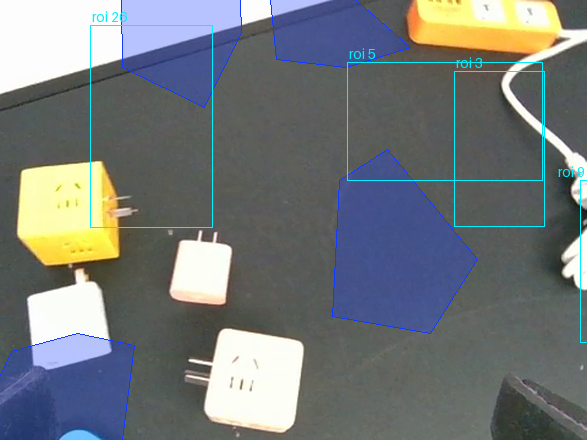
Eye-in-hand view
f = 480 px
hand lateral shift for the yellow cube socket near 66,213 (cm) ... left 15.4
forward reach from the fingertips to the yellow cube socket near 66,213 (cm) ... 24.7
